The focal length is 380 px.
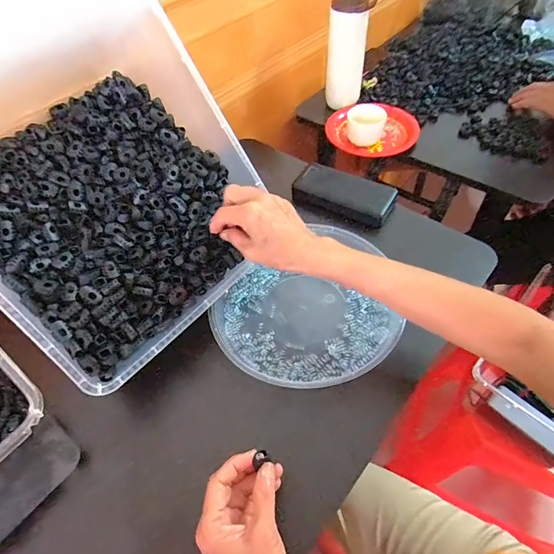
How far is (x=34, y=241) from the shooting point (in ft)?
1.349

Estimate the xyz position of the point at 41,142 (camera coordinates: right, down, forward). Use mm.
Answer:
(-272, -156, 443)

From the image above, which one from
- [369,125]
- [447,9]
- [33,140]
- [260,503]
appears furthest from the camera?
[447,9]

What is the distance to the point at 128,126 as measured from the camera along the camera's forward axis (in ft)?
1.512

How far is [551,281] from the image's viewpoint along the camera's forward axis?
720 mm

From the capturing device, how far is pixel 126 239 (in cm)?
42.9

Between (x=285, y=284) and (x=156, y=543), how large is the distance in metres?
0.334

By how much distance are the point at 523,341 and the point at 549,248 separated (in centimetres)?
70.5

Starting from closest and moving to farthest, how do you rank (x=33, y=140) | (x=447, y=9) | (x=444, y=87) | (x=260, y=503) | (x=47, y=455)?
(x=260, y=503) → (x=47, y=455) → (x=33, y=140) → (x=444, y=87) → (x=447, y=9)

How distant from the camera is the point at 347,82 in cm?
74.9

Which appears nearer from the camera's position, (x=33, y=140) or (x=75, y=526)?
(x=75, y=526)

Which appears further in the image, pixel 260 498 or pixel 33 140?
pixel 33 140

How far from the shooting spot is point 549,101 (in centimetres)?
71.9

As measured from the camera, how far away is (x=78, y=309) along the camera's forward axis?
38.6cm

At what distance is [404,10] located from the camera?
0.995 metres

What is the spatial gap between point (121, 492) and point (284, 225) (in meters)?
0.348

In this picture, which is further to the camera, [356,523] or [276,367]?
[356,523]

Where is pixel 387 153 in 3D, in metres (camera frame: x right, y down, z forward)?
(0.200, -0.224, 0.696)

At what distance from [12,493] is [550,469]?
0.737 meters

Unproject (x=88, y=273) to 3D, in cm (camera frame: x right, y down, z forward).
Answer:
(-19.9, -0.3, 40.4)

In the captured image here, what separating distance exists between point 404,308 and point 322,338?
0.119 meters

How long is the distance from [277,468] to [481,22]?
1023 millimetres

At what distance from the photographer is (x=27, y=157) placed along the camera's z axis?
0.430 m
